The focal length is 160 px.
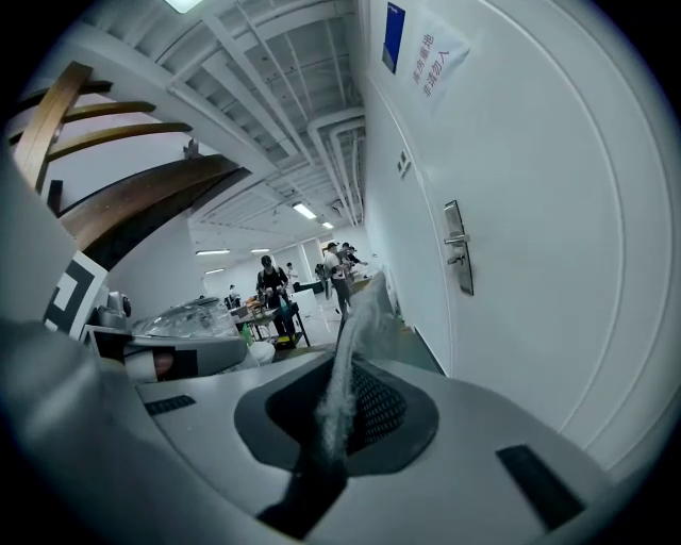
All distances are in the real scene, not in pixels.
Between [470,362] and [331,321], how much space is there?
302.3 cm

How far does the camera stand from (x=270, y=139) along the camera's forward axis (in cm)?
144.1

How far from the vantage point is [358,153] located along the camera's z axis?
1.791m

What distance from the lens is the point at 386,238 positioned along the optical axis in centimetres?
216.7

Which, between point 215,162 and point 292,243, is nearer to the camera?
point 215,162

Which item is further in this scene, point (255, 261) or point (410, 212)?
point (255, 261)

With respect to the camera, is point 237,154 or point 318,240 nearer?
point 237,154

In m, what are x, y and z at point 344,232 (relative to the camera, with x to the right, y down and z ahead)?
(0.074, -1.177, 4.423)

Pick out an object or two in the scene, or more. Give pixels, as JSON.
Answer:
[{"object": "grey fabric dust bag", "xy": [343, 368]}]

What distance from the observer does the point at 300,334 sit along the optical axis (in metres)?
2.465

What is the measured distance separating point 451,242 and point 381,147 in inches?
40.31

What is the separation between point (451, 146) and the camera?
35.1 cm

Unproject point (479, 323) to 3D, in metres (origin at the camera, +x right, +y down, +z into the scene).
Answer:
(0.500, 0.176, 0.468)

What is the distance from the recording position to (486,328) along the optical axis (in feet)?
1.400

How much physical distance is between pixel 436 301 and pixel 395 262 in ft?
3.893

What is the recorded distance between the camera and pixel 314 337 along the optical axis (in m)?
2.794

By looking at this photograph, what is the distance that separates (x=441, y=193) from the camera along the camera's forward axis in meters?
0.515

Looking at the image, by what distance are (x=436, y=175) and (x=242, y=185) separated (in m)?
2.259
